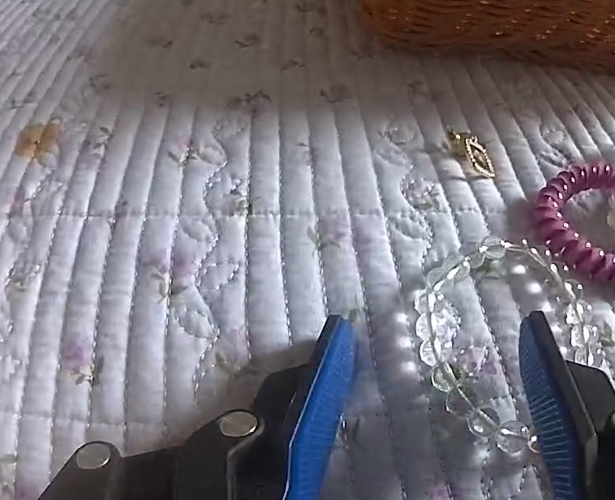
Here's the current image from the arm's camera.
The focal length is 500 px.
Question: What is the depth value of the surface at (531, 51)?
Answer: Approx. 216 mm.

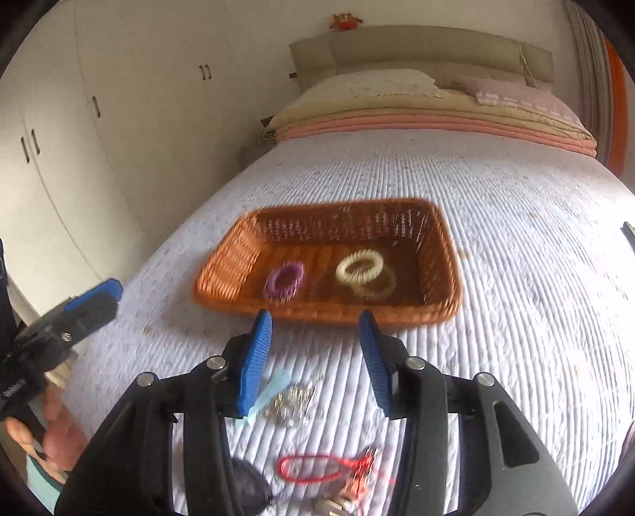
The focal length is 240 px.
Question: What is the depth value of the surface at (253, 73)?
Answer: Approx. 1522 mm.

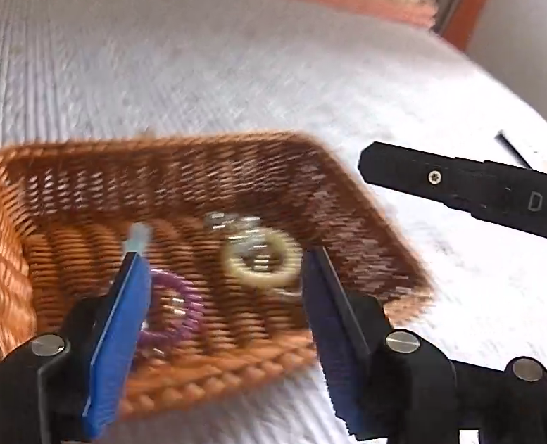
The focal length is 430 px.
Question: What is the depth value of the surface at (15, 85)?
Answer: Approx. 397 mm.

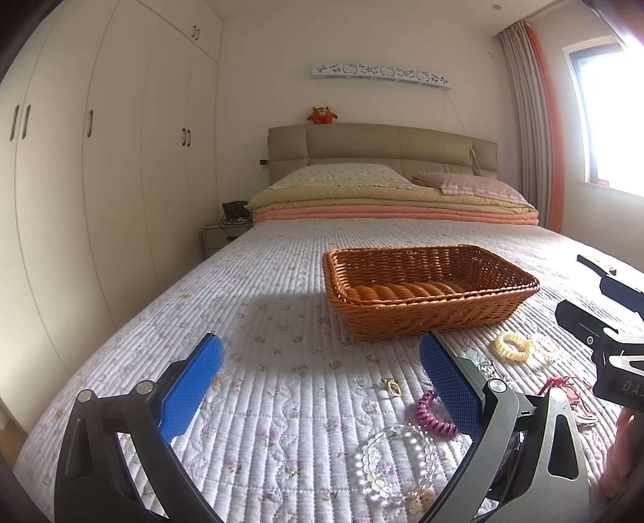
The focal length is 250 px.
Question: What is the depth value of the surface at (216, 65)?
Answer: Approx. 1493 mm.

